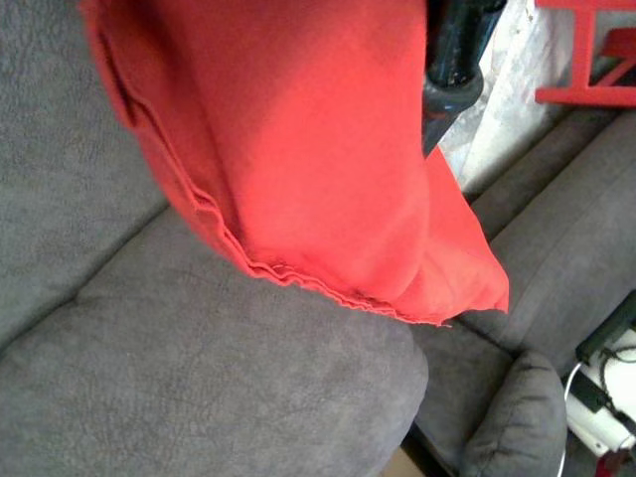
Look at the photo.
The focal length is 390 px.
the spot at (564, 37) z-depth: 1111 mm.
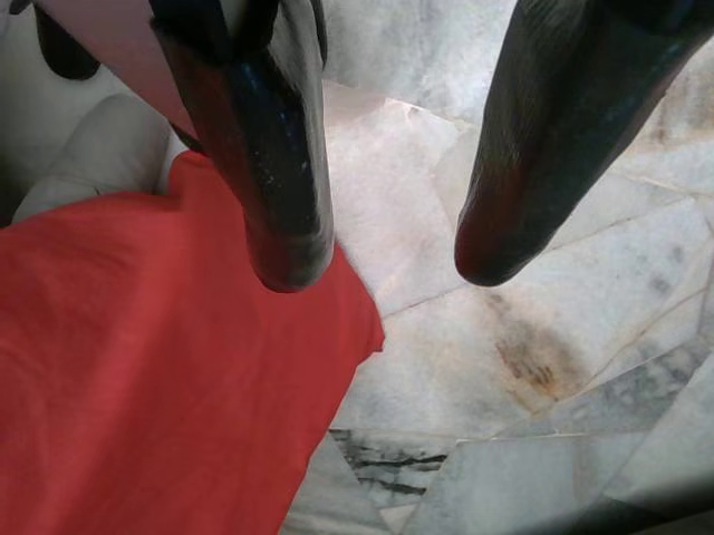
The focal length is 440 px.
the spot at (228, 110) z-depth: 53 mm.
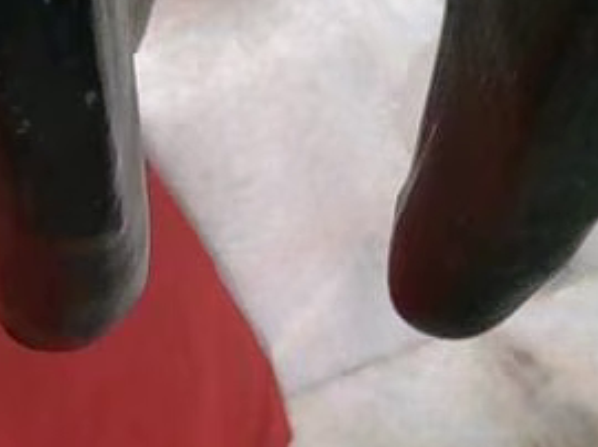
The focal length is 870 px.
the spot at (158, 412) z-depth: 469 mm.
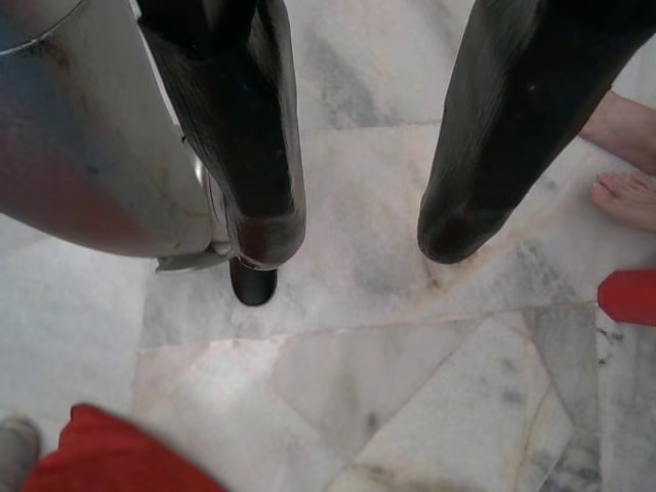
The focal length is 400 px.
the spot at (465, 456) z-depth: 614 mm.
